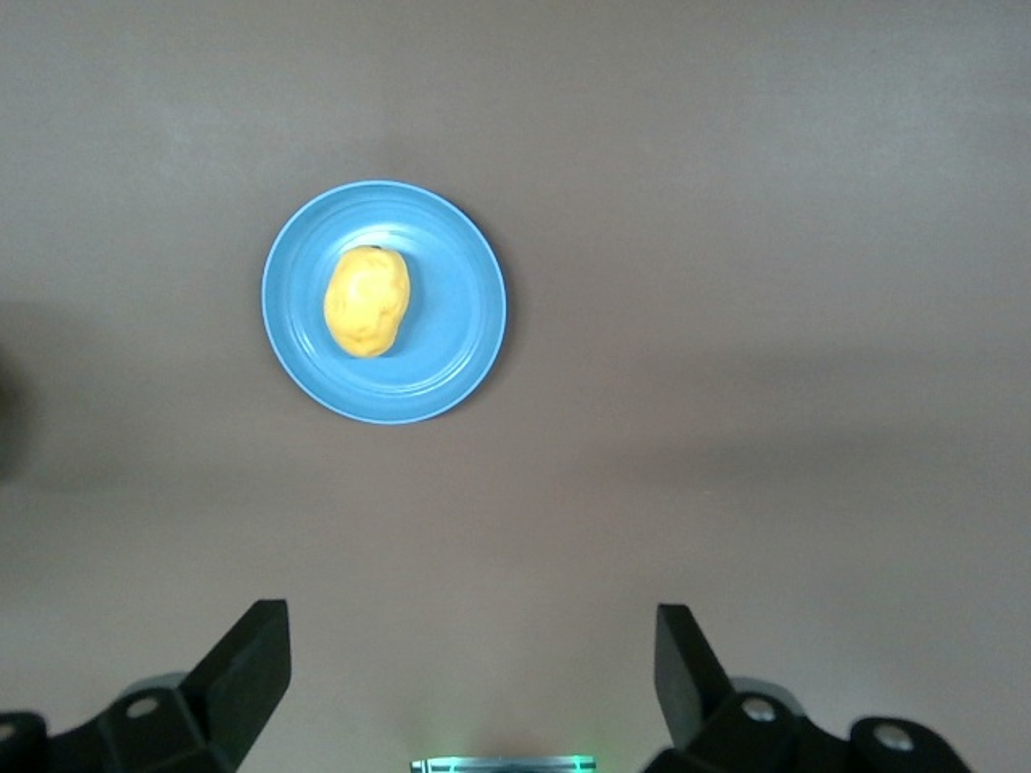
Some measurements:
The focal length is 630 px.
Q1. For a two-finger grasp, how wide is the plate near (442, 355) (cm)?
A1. 20.1 cm

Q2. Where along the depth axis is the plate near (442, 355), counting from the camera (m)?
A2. 0.540 m

